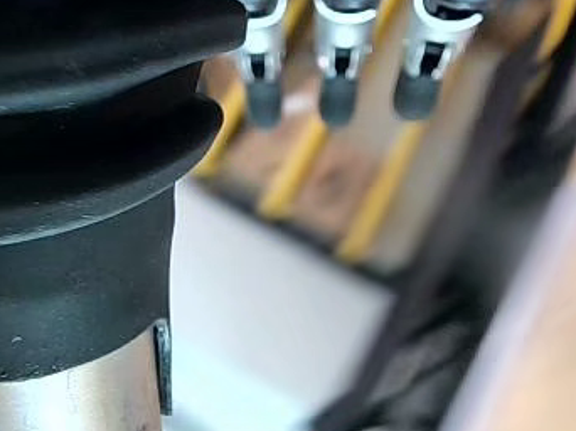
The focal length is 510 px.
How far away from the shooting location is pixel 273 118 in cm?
18.4

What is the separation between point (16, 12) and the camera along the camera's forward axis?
0.049 m

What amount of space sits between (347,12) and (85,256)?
114mm

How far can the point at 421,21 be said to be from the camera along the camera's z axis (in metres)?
0.145

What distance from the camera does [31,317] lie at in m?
0.074

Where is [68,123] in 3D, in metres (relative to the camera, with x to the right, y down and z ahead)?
(-0.027, -0.011, 0.060)

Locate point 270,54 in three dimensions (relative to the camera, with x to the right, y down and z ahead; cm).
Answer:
(-0.6, -5.0, 15.3)

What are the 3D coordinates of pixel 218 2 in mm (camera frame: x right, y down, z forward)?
(-9, -29, 66)

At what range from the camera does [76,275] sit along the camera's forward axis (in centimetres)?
7.3

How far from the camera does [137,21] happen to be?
2.19 inches

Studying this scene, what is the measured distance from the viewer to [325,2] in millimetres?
149

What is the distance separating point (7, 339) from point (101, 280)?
16mm

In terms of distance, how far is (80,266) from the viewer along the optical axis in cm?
7.2

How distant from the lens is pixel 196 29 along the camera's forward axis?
6.2 centimetres
